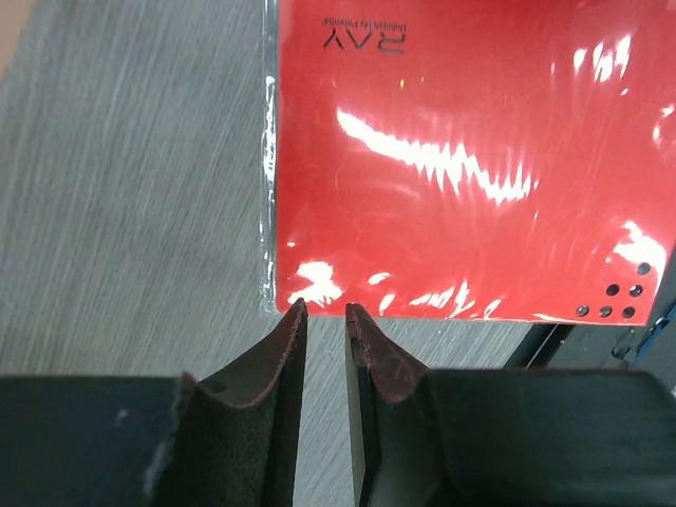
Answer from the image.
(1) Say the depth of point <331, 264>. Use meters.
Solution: Roughly 0.239 meters
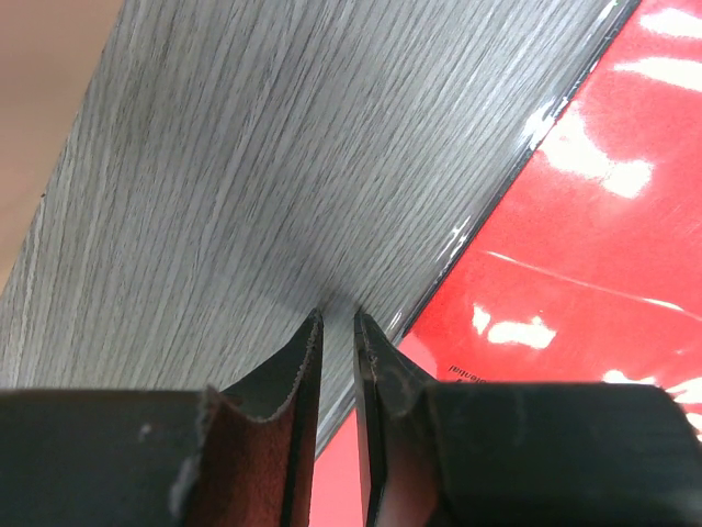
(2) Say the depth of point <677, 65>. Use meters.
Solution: Roughly 0.104 meters
